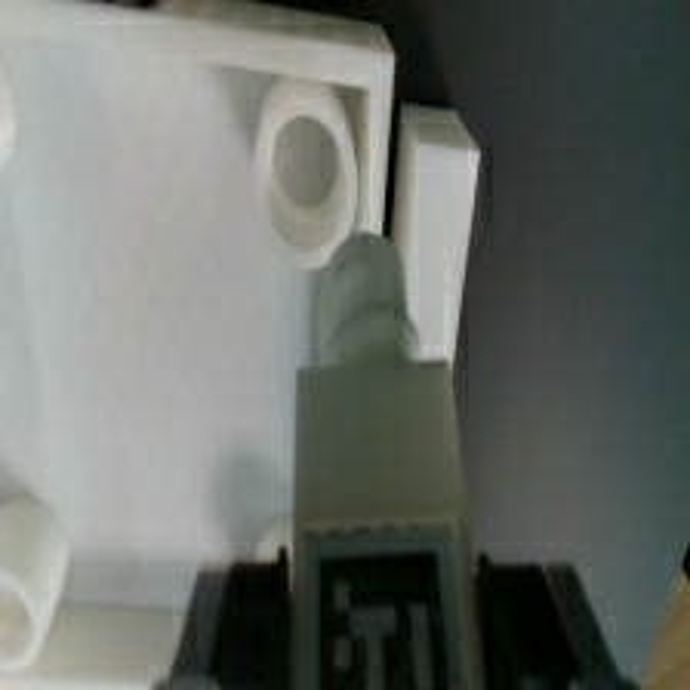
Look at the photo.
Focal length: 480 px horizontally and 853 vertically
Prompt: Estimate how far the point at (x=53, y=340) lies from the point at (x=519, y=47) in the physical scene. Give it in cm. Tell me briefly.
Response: Looks like 18.4 cm.

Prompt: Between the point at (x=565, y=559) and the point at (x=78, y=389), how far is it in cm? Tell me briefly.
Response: Around 22.7 cm.

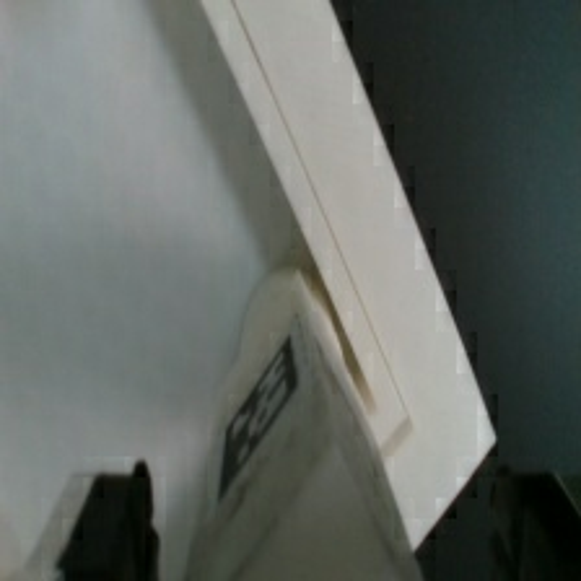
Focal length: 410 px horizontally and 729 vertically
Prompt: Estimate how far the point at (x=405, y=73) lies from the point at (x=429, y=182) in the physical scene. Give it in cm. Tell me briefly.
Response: Looks like 2.3 cm.

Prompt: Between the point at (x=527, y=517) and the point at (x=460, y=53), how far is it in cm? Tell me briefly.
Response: Around 9.8 cm.

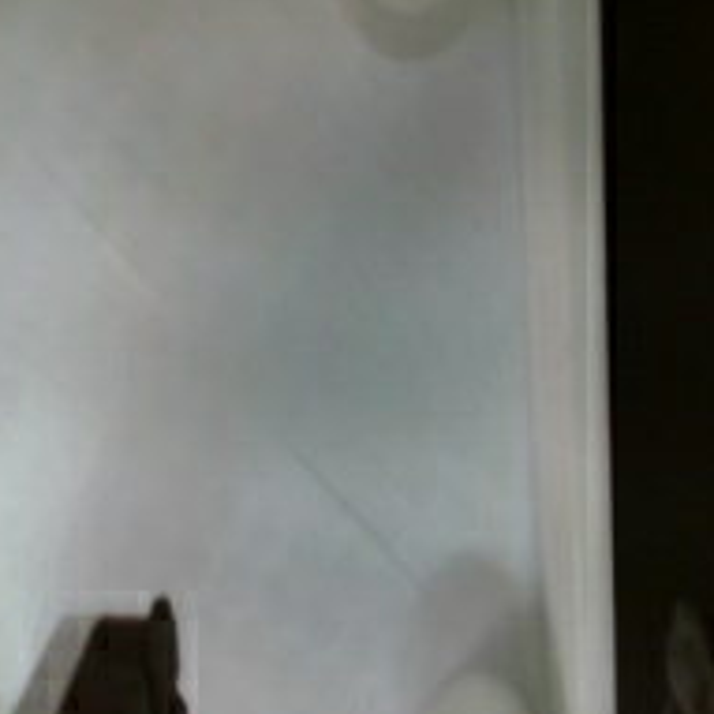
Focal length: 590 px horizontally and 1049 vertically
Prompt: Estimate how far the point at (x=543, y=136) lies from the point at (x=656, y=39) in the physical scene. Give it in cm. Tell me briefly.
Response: Looks like 2.3 cm.

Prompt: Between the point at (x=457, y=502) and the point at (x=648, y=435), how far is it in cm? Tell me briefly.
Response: Around 4.2 cm.

